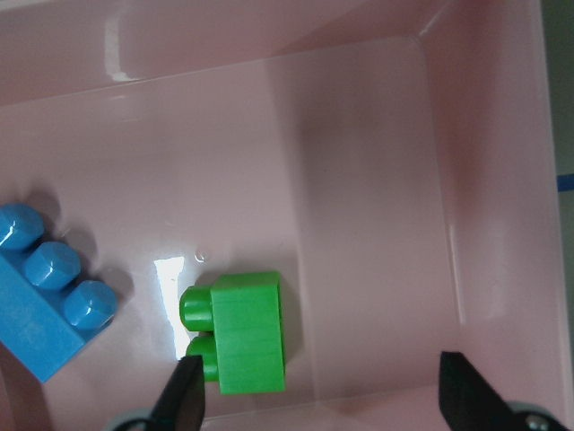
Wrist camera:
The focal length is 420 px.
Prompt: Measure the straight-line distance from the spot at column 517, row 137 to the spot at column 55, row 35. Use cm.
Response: 19.8 centimeters

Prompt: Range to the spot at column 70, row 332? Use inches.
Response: 9.3 inches

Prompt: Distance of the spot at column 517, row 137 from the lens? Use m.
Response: 0.169 meters

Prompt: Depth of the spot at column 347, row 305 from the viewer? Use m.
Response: 0.266 meters

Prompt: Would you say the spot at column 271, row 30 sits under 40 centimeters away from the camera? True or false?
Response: True

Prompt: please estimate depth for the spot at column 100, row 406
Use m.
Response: 0.276 meters

